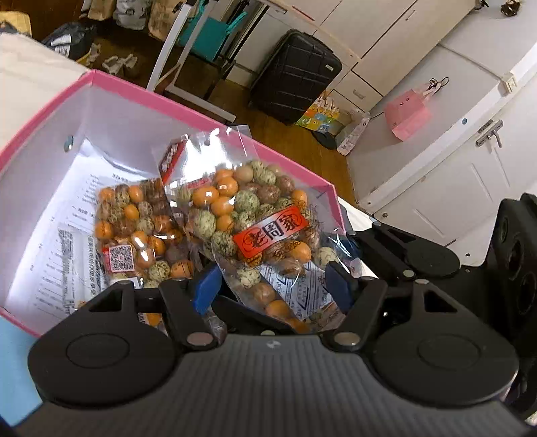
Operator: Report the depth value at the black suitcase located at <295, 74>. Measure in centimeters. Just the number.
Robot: 117.6
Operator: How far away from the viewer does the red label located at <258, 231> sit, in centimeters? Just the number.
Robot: 13.0
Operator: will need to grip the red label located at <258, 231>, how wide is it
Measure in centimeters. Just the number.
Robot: 1.4
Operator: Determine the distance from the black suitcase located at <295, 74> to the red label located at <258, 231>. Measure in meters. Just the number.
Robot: 1.274
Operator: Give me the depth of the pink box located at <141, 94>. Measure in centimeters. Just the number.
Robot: 17.8
